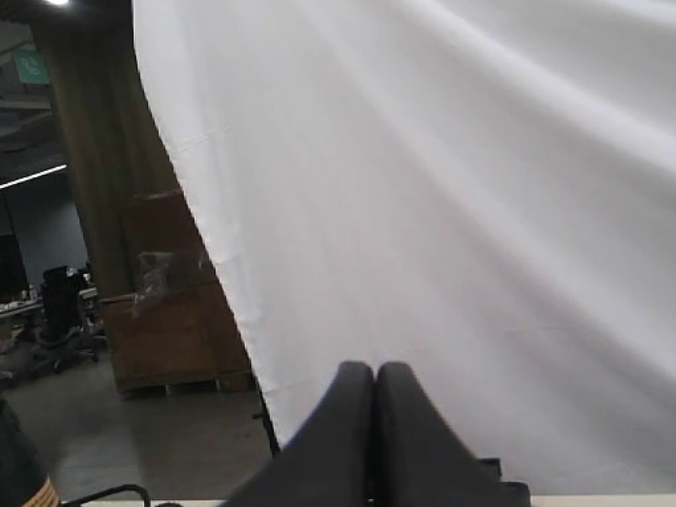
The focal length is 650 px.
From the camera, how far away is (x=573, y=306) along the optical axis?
2.375 feet

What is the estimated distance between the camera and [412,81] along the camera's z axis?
0.765 meters

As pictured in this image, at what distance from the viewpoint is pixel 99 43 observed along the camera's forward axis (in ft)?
12.027

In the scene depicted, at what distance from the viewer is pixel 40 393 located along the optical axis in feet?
13.396

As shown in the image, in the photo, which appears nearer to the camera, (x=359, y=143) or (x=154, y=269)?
(x=359, y=143)

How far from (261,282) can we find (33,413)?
3.408 metres

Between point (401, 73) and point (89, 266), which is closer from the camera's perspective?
point (401, 73)

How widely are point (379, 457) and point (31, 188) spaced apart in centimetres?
484.5

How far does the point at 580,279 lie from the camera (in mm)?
715

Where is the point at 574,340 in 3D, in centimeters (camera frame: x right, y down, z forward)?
(26.8, 9.9, 73.5)

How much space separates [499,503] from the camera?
0.072m

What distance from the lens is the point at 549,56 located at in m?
0.686

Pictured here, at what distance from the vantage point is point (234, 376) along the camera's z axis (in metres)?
3.102

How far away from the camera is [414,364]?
1.278 metres

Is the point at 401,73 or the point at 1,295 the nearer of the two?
the point at 401,73

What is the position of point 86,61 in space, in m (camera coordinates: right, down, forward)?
(-1.374, -1.052, 3.634)

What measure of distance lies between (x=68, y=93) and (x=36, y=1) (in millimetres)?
498

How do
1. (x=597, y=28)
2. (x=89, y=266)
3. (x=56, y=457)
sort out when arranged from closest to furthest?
(x=597, y=28) → (x=56, y=457) → (x=89, y=266)

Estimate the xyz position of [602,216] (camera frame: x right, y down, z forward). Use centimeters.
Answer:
(28.2, -3.9, 68.9)

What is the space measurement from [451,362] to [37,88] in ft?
12.006

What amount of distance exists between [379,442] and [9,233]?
4.838 meters

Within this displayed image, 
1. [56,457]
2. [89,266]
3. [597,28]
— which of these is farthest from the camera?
[89,266]

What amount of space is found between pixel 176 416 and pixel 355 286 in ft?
7.920
